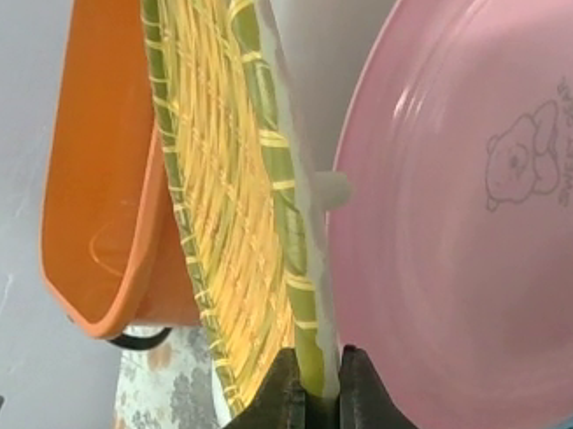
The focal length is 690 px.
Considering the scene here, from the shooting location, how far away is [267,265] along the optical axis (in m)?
0.179

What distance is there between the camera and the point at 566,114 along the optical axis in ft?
0.736

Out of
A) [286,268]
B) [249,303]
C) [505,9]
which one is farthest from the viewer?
[505,9]

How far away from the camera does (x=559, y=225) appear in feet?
0.715

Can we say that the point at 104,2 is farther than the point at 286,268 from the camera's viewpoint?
Yes

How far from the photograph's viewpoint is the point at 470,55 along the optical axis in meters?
0.273

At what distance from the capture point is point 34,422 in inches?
35.44

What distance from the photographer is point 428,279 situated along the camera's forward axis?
0.274 meters

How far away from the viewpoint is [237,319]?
21.4 centimetres

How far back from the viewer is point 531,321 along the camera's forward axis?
0.218 meters

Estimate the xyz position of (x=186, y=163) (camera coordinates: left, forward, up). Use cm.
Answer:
(3.5, 25.3, 1.8)

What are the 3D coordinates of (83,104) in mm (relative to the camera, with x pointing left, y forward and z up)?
(169, 597, 91)

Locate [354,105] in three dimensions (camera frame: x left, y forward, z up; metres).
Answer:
(-0.032, 0.319, 0.049)

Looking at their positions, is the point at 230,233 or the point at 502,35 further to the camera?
the point at 502,35

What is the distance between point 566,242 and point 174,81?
0.462ft

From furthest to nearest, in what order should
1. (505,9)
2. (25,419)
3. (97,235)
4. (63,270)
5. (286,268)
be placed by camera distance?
(25,419) > (97,235) > (63,270) > (505,9) > (286,268)

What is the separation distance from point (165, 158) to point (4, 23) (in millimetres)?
682

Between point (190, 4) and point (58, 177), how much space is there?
0.426 m

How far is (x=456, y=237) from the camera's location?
0.266 metres

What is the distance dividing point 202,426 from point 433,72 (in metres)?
0.478

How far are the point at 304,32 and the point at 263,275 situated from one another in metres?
0.203

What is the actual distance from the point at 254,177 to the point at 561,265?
10.6cm

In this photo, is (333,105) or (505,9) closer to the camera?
(505,9)
